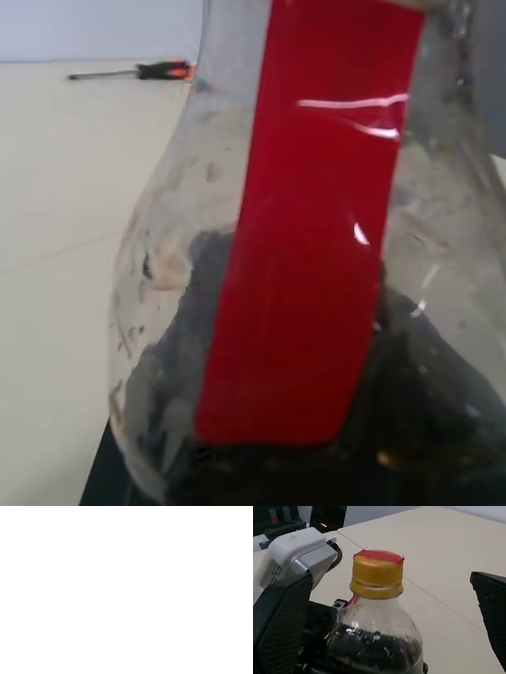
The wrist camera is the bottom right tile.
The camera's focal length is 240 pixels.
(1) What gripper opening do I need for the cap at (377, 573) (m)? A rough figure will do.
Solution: I'd say 0.03 metres.
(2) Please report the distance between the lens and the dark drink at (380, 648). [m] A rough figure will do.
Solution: Somewhere near 0.13 metres.
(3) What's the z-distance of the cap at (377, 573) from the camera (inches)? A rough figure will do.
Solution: Around 5 inches.
